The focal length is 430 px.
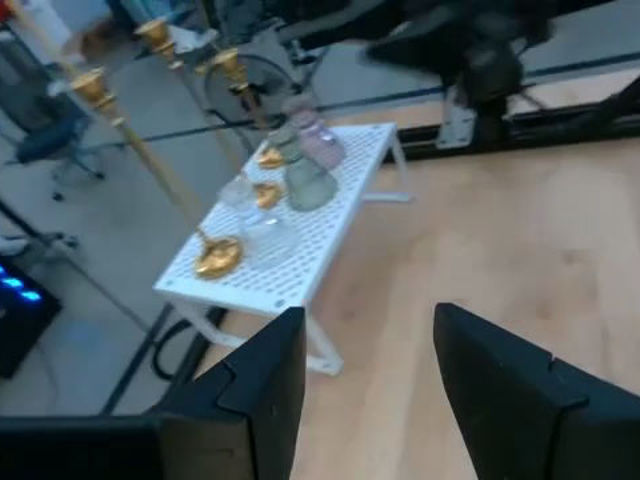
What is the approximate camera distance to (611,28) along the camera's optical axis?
90.85 inches

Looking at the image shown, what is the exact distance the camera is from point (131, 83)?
4.79 m

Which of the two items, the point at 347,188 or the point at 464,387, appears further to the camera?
the point at 347,188

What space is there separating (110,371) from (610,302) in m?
1.97

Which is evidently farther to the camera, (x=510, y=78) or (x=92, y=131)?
(x=92, y=131)

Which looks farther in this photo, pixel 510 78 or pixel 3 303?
pixel 3 303

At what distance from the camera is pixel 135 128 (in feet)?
12.41

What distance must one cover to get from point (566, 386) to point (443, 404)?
0.42 metres

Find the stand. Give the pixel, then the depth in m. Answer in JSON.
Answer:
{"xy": [336, 220], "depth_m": 0.498}

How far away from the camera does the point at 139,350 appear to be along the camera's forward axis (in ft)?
6.29

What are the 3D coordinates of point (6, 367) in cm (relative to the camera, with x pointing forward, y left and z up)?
(211.1, 154.0, -62.5)

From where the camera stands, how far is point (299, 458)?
0.46 m

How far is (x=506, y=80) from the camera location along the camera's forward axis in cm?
34.4

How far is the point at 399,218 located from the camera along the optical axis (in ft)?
2.17

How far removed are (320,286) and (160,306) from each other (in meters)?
1.66

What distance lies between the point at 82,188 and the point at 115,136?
65.0 cm

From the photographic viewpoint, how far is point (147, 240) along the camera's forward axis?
251.2cm

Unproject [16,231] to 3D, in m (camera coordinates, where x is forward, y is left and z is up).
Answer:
(2.970, 2.085, 0.059)
